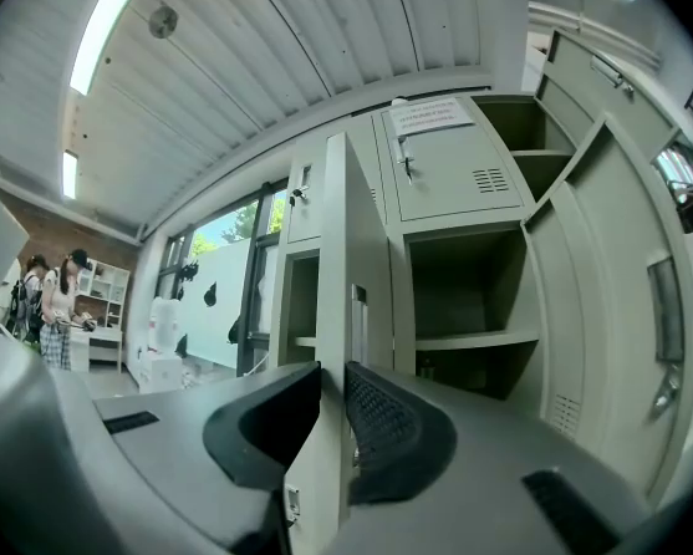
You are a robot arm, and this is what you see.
Prompt: How far is point (304, 208) to point (434, 220), in centimetres?
Response: 33.1 cm

Prompt: How much further from the camera does point (222, 325) appear to be than point (473, 182), in centimetres?
Response: 122.4 cm

Prompt: What's the distance to point (285, 97) from the camera position, in centimetres?
Response: 112.0 cm

Prompt: How do point (304, 208) and point (176, 169) compare, which is closer to the camera?
Response: point (304, 208)

Prompt: Distance, point (222, 325) to point (285, 97), in centimetres?
Response: 211.3 cm

